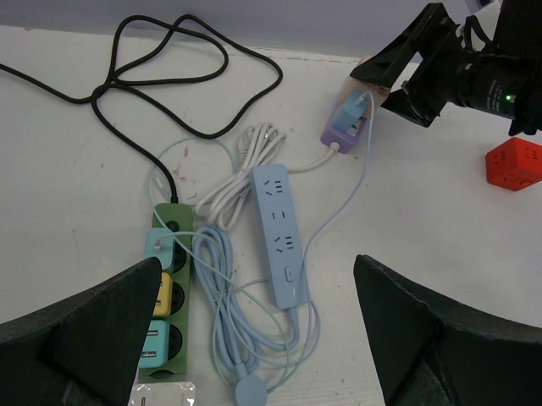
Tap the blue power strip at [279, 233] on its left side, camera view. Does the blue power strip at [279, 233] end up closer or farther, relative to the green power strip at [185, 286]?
farther
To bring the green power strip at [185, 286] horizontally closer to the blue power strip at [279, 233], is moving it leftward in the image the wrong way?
yes
